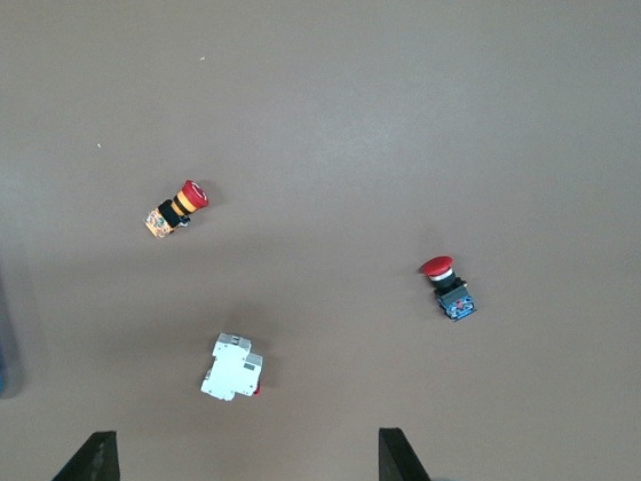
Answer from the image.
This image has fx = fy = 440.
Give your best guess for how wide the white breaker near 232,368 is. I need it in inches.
2.4
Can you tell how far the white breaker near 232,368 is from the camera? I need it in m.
0.571
